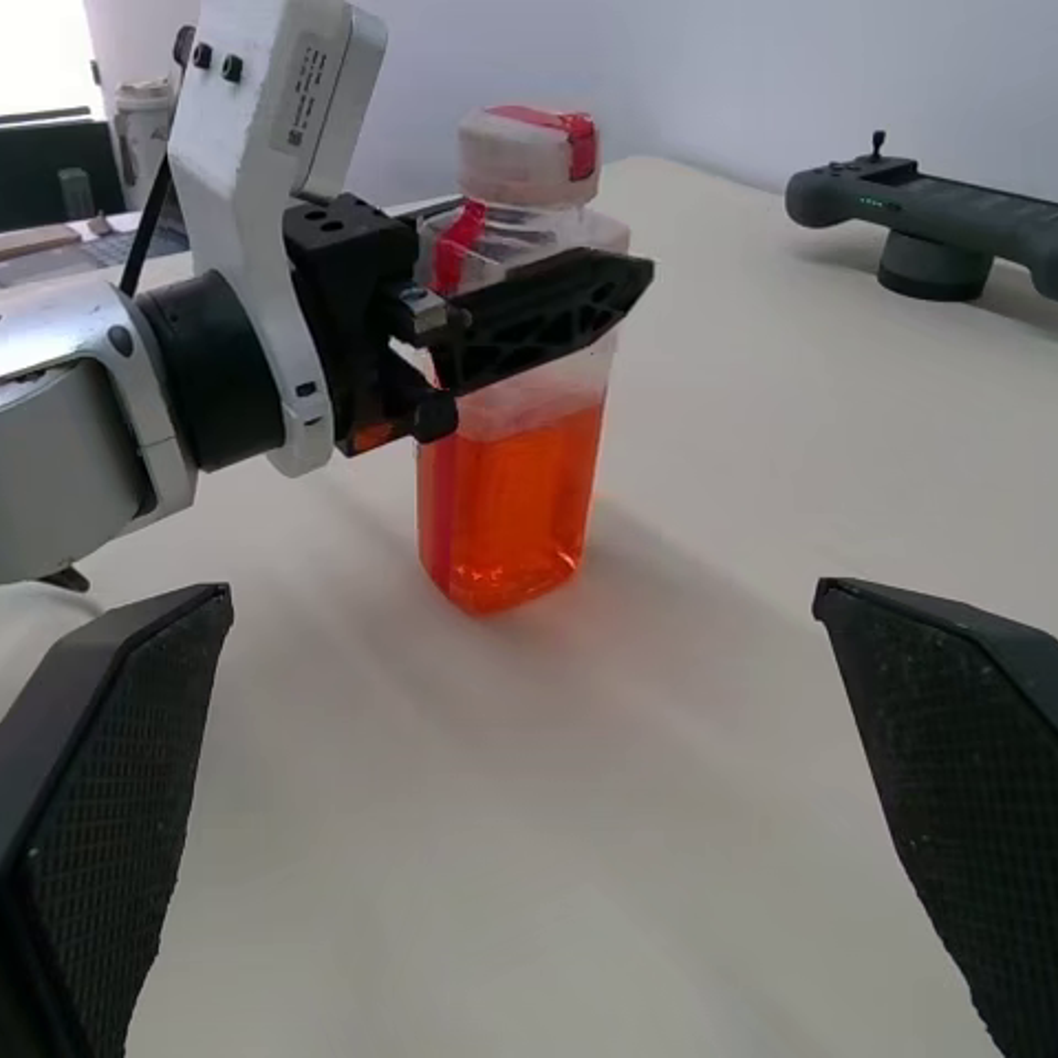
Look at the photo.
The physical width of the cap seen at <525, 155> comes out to 1.4 inches.
